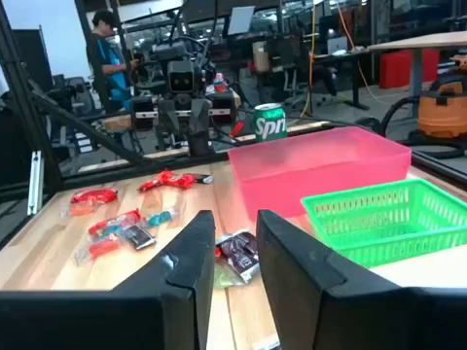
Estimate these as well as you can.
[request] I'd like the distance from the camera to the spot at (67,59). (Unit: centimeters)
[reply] I'd estimate 325.9cm.
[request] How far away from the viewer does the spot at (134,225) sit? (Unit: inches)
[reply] The spot at (134,225) sits about 19.9in away.
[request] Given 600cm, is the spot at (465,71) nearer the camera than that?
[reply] yes
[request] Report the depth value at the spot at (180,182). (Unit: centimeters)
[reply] About 65.1cm from the camera.
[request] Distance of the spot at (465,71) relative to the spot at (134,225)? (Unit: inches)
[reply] The distance is about 134.5in.
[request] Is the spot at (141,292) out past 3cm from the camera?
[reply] yes
